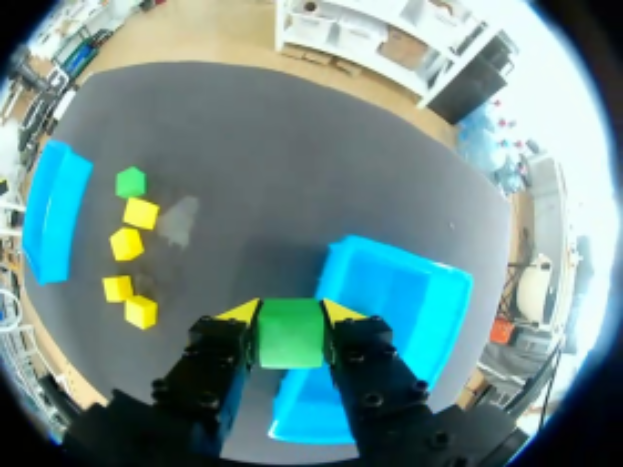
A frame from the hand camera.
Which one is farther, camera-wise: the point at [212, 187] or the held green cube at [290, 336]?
point at [212, 187]
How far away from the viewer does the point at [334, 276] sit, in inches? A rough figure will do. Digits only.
6
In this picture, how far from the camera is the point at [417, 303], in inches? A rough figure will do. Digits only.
9
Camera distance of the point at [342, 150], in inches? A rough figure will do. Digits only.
9
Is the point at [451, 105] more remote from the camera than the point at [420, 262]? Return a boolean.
true
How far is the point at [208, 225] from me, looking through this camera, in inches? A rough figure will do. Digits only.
8
